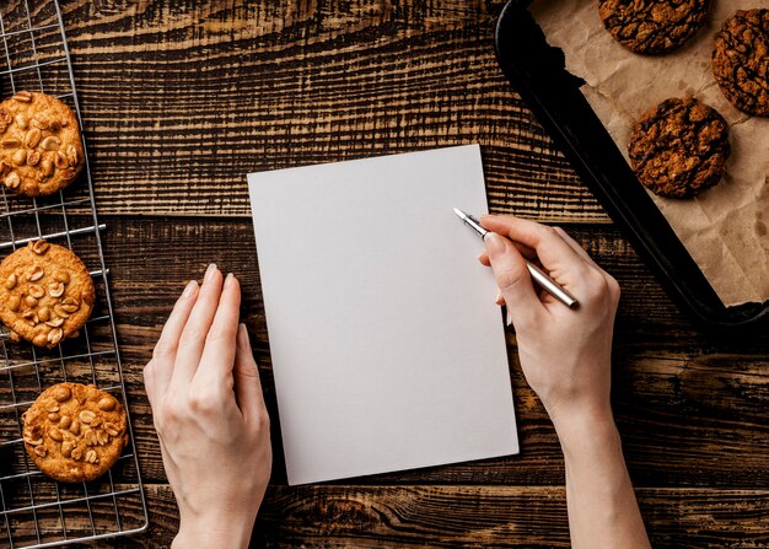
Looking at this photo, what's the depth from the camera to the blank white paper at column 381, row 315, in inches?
30.2in

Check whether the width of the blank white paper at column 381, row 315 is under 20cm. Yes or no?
Yes

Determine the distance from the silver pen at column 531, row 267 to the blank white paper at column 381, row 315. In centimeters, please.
11.5cm

